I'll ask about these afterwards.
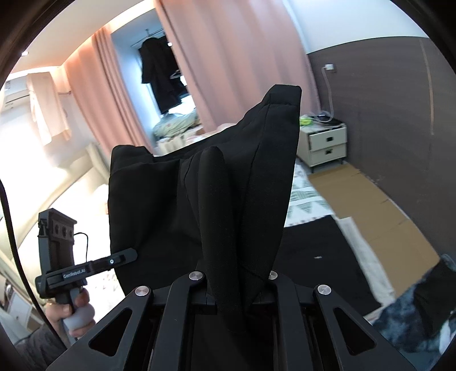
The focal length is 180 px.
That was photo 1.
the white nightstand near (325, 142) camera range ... 1347 millimeters
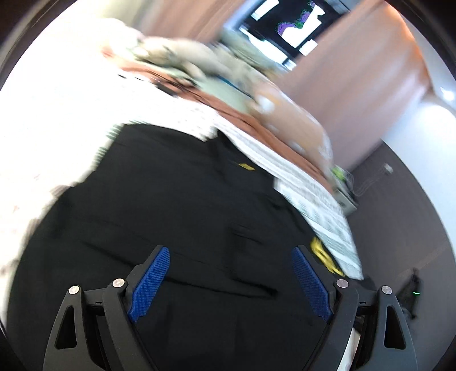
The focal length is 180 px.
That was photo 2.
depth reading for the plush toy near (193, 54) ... 745 millimeters
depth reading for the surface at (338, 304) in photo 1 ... 54 millimeters
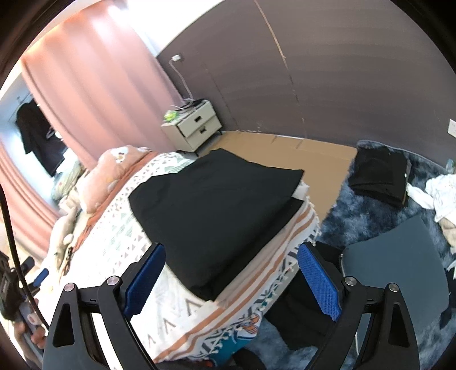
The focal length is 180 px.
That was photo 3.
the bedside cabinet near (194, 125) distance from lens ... 1521 millimeters
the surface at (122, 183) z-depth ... 1009 millimeters
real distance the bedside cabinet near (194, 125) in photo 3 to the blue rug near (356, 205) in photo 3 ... 1444 millimeters
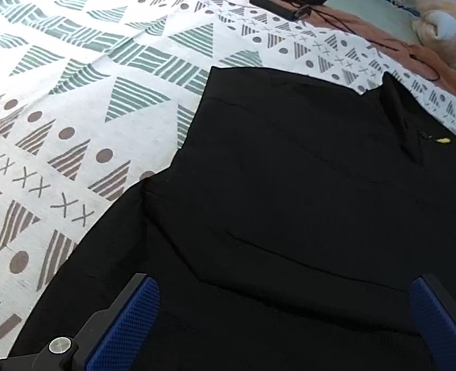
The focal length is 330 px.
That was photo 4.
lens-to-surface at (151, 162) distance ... 283 millimeters
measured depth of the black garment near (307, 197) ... 274 millimeters
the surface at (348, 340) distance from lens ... 197 millimeters
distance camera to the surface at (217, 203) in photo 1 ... 68 millimeters
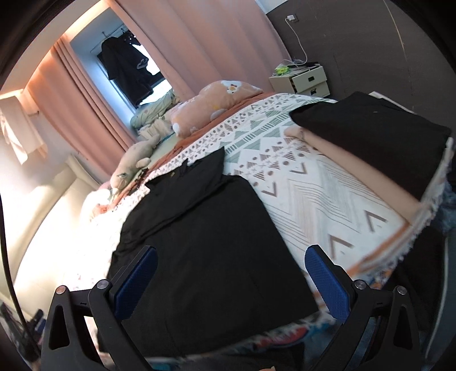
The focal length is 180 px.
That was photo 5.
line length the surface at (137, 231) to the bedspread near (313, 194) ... 582 millimeters
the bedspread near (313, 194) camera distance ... 306 millimeters
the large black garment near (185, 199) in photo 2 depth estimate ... 292 millimeters
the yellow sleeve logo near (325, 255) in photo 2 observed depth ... 478 millimeters
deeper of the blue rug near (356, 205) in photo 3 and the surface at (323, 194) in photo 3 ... the surface at (323, 194) in photo 3
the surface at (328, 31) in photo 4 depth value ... 555 millimeters
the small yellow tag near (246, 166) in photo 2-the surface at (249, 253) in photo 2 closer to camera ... the surface at (249, 253) in photo 2
